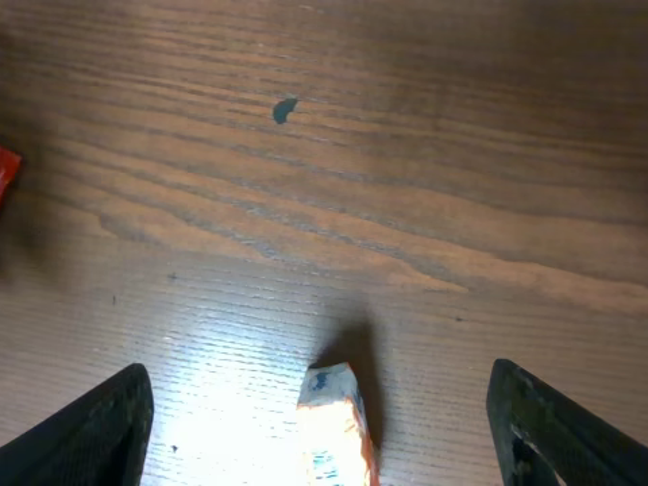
From the lens, pixel 454,68 is about 23.3 cm away.
The distance separating pixel 377,336 and pixel 454,68 is roughly 15.0 cm.
From the viewpoint of this photo, pixel 377,336 is 24.2 cm away.
